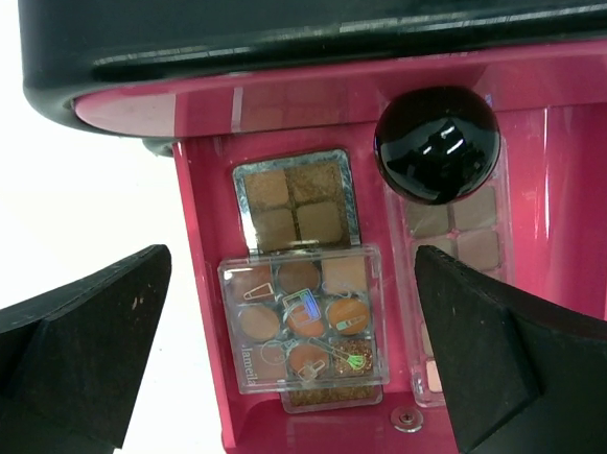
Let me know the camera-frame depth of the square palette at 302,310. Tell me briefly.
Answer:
The depth is 18.2 cm.
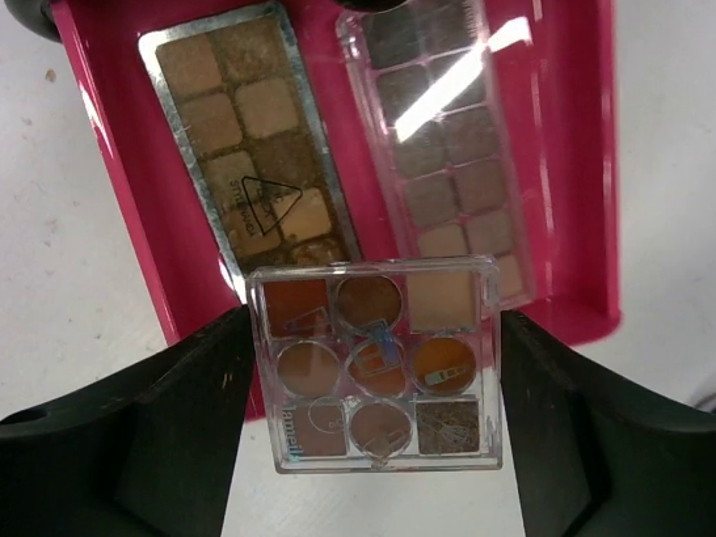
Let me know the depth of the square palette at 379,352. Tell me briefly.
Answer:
The depth is 14.1 cm.
